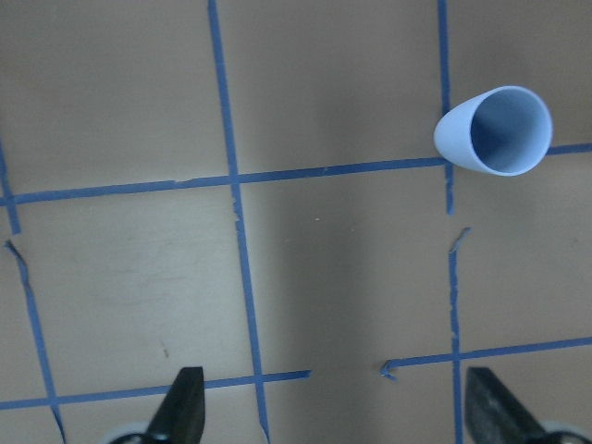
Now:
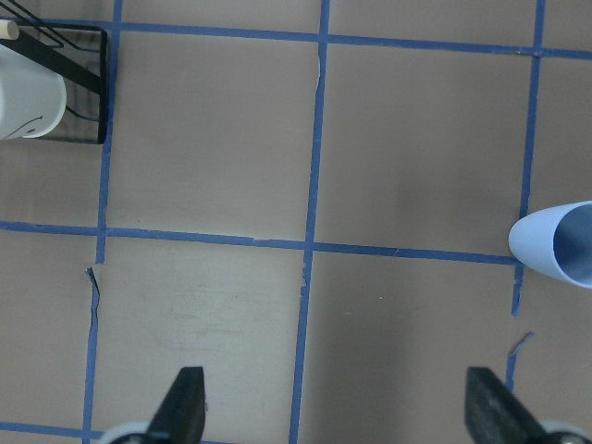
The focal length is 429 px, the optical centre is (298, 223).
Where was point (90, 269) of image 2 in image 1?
[8, 242]
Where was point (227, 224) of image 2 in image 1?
[143, 170]
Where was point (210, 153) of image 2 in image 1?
[107, 95]
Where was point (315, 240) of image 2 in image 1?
[240, 171]
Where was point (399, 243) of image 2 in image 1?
[326, 161]
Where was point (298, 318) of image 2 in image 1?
[237, 253]
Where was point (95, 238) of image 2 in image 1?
[4, 208]
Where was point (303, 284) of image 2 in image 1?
[237, 219]
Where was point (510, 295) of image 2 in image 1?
[442, 195]
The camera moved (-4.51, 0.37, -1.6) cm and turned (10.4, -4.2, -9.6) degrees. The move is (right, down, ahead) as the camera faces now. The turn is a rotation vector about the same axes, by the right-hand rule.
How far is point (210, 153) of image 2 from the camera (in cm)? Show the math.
Same point in image 1: (107, 95)
Lens distortion: small
With the camera's turn undone = (107, 95) rotated by (-10.4, 4.2, 9.6) degrees = (166, 153)
Parallax in x = 166 - 210 = -44 px
Pixels from centre = 166 - 298 = -132 px
Depth = (focal length * move right - pixels from centre * move ahead) / parallax = (429 * (-4.51) - (-132) * (-1.6)) / (-44) = (-1934.79 - 211.2) / (-44) = -2145.99 / (-44) = 48.8 cm
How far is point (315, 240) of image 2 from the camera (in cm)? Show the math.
Same point in image 1: (240, 171)
Lens distortion: small
With the camera's turn undone = (240, 171) rotated by (-10.4, 4.2, 9.6) degrees = (275, 243)
Parallax in x = 275 - 315 = -40 px
Pixels from centre = 275 - 298 = -23 px
Depth = (focal length * move right - pixels from centre * move ahead) / parallax = (429 * (-4.51) - (-23) * (-1.6)) / (-40) = (-1934.79 - 36.8) / (-40) = -1971.59 / (-40) = 49.3 cm
